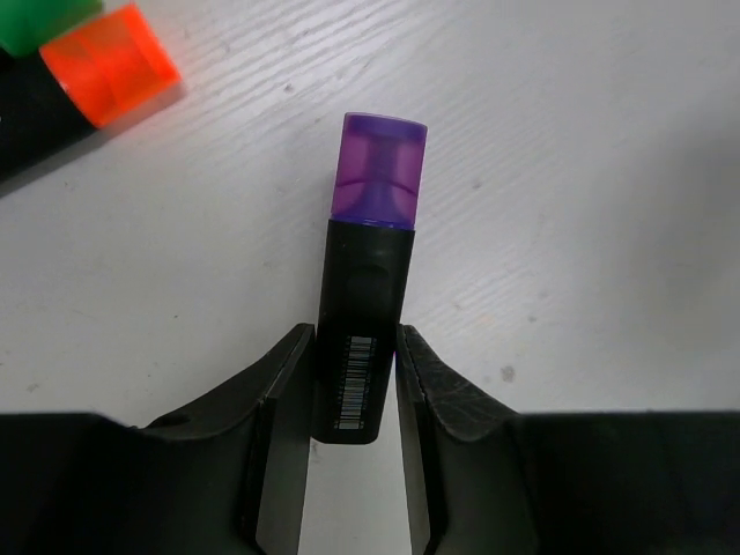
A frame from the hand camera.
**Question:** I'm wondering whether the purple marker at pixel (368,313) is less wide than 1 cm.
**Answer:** No

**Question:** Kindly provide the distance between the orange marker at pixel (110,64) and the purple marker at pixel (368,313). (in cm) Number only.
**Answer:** 11.0

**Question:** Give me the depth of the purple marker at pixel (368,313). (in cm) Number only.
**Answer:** 14.1

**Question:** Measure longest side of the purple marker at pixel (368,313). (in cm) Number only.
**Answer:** 10.4

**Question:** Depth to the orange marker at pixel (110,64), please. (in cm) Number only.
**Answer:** 13.7

